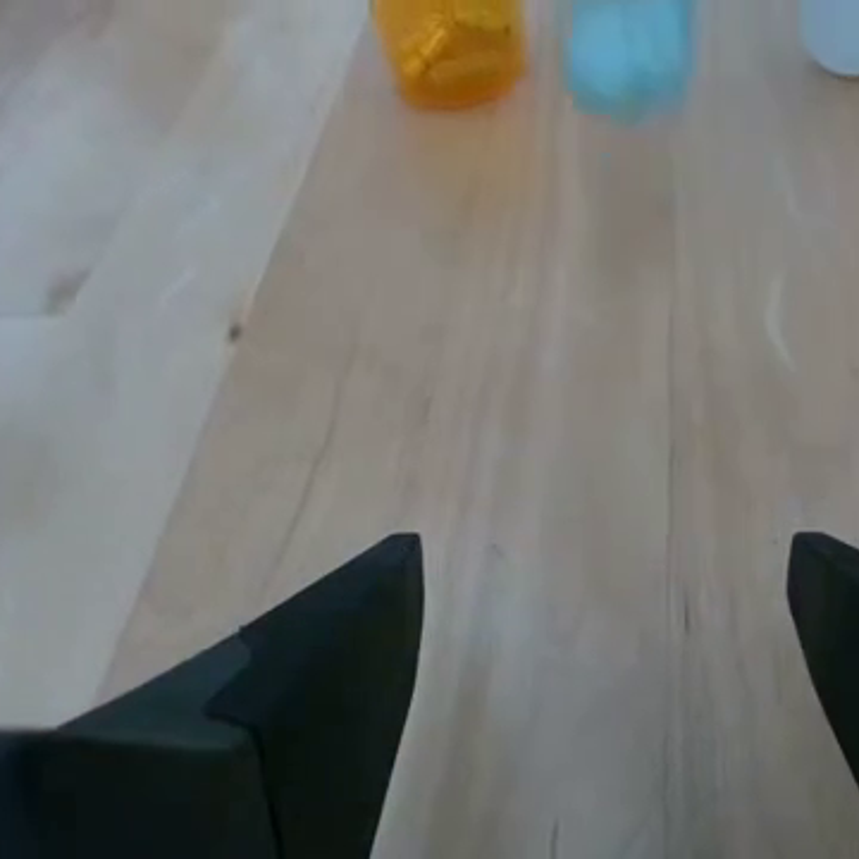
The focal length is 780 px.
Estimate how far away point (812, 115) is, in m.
0.187
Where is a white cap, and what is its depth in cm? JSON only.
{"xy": [850, 39], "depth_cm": 18.7}
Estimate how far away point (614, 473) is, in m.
0.139
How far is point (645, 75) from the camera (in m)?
0.128
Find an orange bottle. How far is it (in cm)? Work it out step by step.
Position in the image: (452, 39)
Endpoints: (387, 54), (523, 54)
Size in the image = 523 − 387 = 136 px
Actual size ≈ 3.5 cm
Distance = focal length × actual size ÷ size in the image = 780 × 3.5 ÷ 136 = 20.1 cm
